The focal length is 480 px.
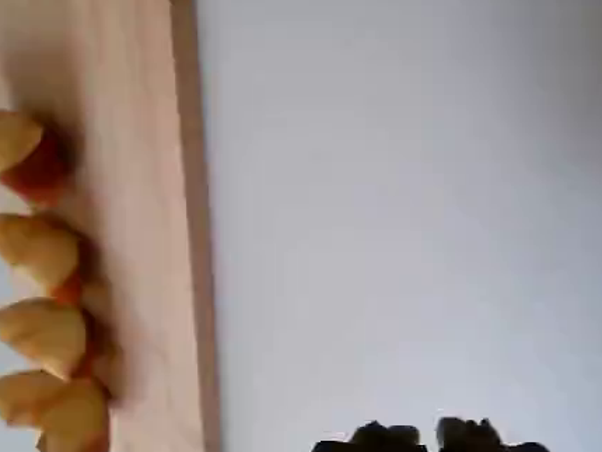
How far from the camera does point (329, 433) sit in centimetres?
17.2

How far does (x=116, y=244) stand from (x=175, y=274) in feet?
0.117

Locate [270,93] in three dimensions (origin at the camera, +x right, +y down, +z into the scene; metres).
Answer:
(-0.009, -0.038, 0.141)

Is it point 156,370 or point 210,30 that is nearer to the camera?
point 210,30

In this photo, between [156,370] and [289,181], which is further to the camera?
[156,370]

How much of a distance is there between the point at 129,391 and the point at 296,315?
0.389 feet

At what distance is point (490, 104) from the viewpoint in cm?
10.7

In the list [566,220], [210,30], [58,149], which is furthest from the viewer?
[58,149]

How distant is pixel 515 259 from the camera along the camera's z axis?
0.374ft

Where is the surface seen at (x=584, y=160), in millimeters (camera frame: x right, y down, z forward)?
(59, -14, 99)

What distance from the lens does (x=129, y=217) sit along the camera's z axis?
19.2 centimetres

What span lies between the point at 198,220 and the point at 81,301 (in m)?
0.100

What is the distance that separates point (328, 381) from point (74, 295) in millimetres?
130

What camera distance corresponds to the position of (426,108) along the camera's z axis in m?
0.116

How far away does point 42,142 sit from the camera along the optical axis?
0.656 feet

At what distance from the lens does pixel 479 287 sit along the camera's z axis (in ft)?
0.399

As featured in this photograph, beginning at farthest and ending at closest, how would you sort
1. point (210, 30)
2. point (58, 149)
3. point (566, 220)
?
point (58, 149) > point (210, 30) > point (566, 220)

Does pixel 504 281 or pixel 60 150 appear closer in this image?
pixel 504 281

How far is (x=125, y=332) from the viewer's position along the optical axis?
22.1 cm

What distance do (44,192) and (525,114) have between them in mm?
190

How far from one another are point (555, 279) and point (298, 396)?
4.02 inches

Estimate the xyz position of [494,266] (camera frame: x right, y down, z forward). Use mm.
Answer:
(48, 10, 117)

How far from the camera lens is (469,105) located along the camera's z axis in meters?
0.110
